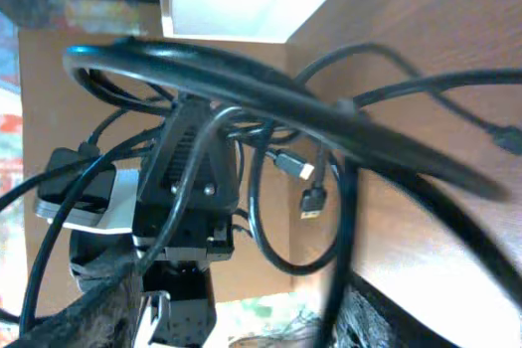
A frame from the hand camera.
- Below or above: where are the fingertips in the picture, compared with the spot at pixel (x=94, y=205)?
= below
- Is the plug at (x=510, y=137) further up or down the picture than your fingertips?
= up
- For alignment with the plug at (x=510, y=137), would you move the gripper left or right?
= right
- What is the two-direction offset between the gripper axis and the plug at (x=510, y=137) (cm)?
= 29.8 right, 4.5 down
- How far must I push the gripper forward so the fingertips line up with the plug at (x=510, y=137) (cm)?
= 26.6
